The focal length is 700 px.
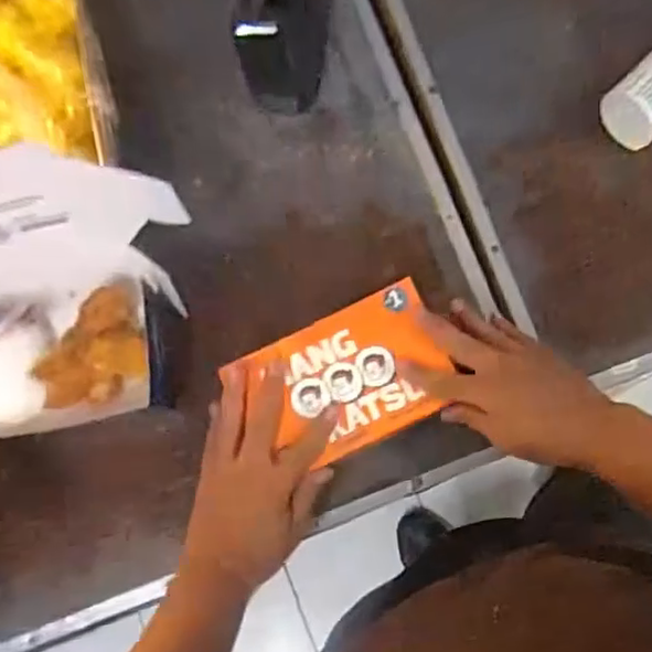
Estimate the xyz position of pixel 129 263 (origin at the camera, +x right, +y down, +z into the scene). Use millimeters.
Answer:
(-158, -46, 639)

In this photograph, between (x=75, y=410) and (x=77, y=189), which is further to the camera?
(x=75, y=410)

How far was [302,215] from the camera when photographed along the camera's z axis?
67.2 centimetres

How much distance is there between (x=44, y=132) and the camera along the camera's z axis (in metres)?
0.66

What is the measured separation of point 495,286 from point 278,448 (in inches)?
9.53

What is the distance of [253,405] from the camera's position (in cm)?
57.1

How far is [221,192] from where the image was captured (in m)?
0.68

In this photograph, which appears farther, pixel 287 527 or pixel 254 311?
pixel 254 311

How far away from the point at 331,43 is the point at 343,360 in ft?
1.02

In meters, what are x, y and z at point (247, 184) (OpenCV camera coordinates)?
(-0.063, -0.122, 0.682)

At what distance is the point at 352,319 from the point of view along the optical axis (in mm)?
575

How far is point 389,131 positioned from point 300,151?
0.08 m

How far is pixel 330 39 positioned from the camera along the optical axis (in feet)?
2.28

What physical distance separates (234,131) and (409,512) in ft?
2.82

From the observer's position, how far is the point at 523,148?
66.2cm

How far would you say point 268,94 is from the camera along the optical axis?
0.69 meters

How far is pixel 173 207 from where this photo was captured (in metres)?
0.60

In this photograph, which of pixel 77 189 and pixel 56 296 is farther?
pixel 56 296

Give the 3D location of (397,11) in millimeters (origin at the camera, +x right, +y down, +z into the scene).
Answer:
(76, -285, 694)

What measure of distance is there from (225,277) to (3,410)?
8.78 inches

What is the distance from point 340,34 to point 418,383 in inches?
13.59
